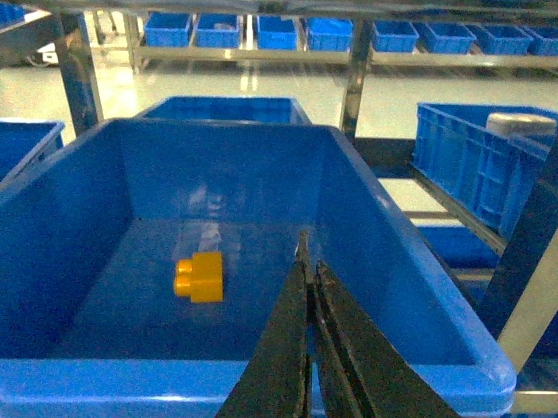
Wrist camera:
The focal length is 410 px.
How wide does the hand have to open to take the orange-yellow block @ 199,275? No need to be exact. Write numbers in words.
Answer: Six centimetres
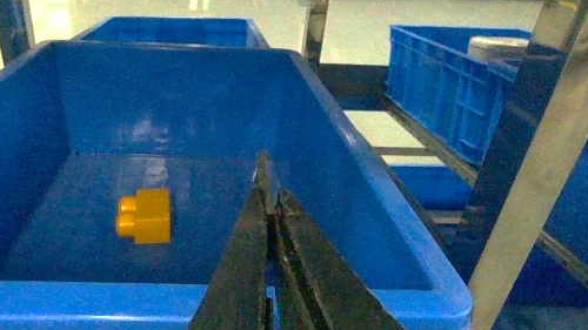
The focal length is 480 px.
How wide does the hand have to open to take the yellow brick @ 144,215? No need to be exact. Write numbers in words.
Answer: Six centimetres
